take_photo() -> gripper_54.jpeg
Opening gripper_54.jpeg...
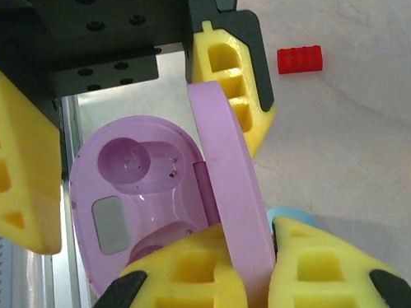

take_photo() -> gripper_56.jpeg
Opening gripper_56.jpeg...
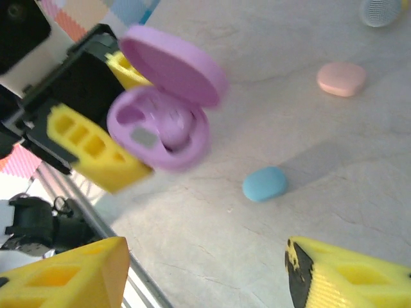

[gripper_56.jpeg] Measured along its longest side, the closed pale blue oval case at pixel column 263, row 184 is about six centimetres.
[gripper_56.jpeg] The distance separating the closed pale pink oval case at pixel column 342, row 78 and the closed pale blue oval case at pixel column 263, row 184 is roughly eighteen centimetres.
